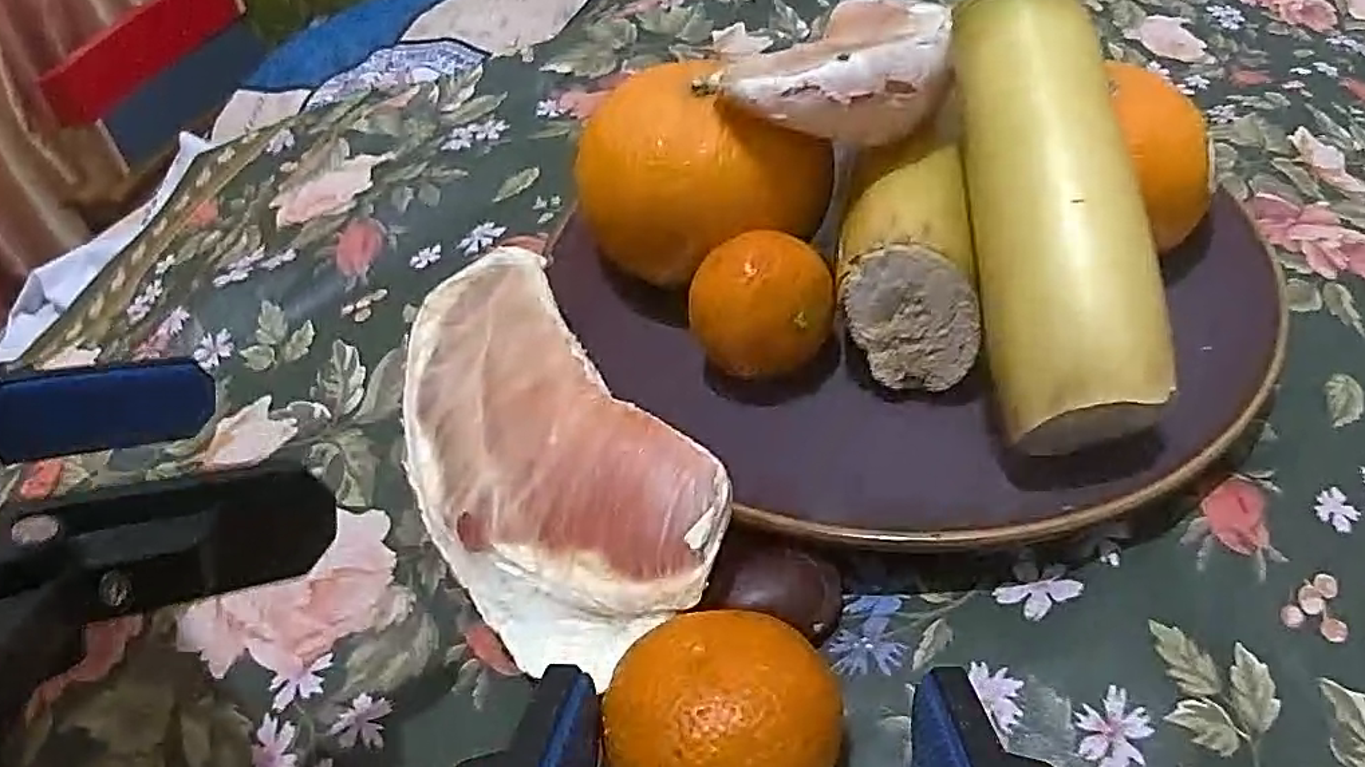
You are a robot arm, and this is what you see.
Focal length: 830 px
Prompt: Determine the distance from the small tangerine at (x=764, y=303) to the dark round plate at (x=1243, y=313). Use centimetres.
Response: 11.6

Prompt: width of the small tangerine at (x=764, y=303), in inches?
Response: 1.3

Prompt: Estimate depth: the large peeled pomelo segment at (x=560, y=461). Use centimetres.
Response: 15.2

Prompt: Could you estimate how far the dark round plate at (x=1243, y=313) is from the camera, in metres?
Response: 0.172

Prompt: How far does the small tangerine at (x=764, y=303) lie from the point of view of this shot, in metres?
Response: 0.174

